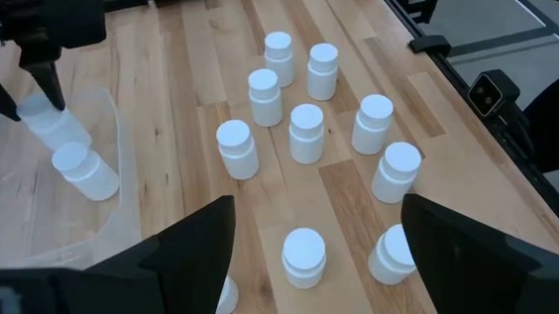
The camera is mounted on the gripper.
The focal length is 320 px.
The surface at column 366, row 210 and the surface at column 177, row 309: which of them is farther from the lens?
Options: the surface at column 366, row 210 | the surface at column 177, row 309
the surface at column 366, row 210
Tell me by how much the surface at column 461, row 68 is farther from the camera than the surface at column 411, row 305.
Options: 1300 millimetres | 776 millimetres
1300 millimetres
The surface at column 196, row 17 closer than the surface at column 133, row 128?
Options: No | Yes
No
